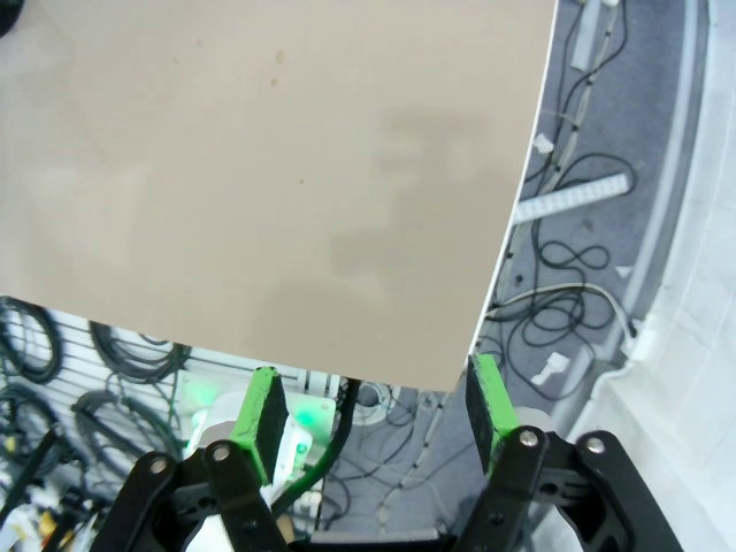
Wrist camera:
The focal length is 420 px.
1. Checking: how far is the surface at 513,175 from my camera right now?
The surface at 513,175 lies at roughly 13.7in from the camera.
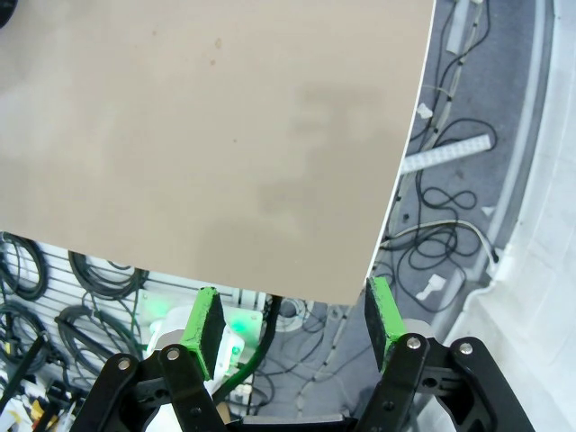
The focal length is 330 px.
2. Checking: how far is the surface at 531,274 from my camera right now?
The surface at 531,274 lies at roughly 42.2in from the camera.
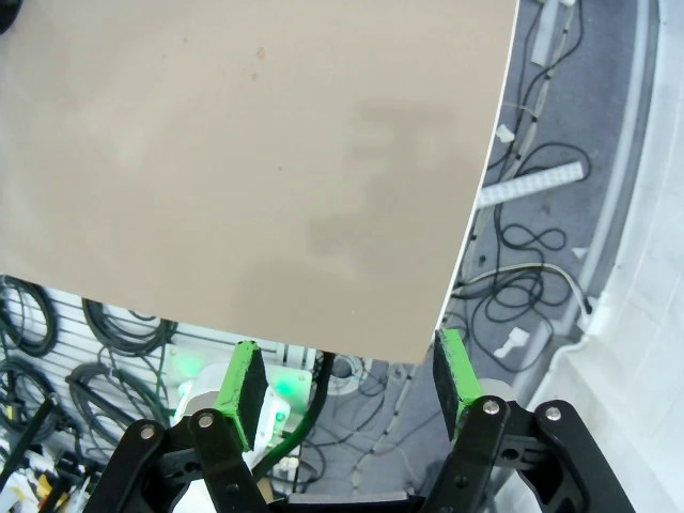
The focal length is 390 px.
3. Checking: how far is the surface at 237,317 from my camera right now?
The surface at 237,317 lies at roughly 15.9in from the camera.
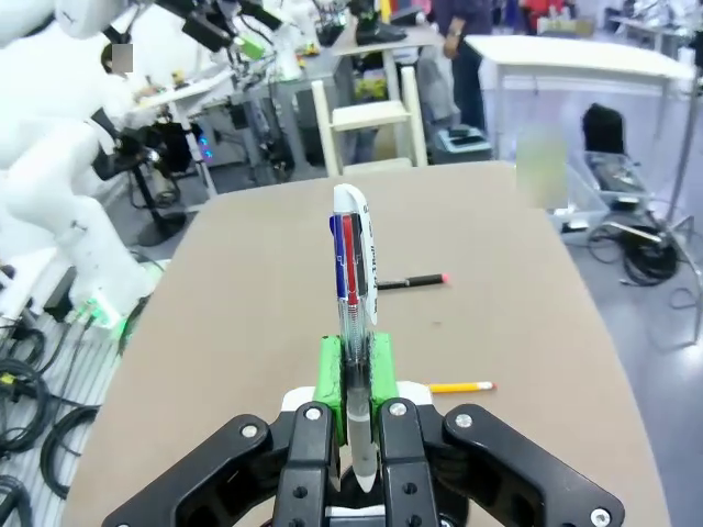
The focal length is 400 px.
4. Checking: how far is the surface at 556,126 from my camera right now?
The surface at 556,126 lies at roughly 110.9in from the camera.
